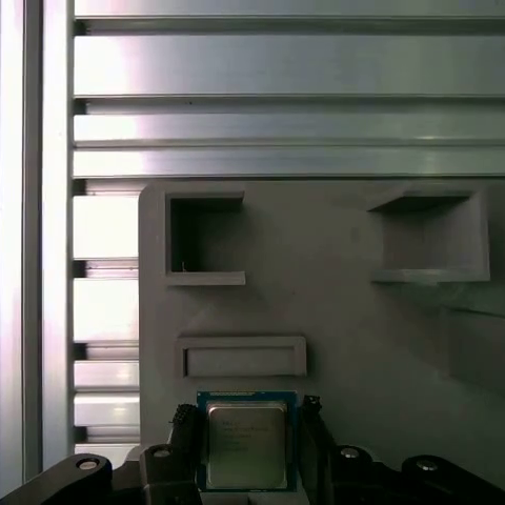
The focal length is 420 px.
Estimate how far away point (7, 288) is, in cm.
20.1
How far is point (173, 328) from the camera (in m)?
0.195
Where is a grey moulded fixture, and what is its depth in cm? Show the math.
Pixel: (431, 221)
Edges: (381, 234), (487, 231)
Span in the image = sqrt((487 - 381)^2 + (234 - 231)^2) = 106 px
True span ≈ 4.7 cm
Distance = focal length * true span / span in the image = 420 * 4.7 / 106 = 18.6 cm
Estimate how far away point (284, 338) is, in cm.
18.5
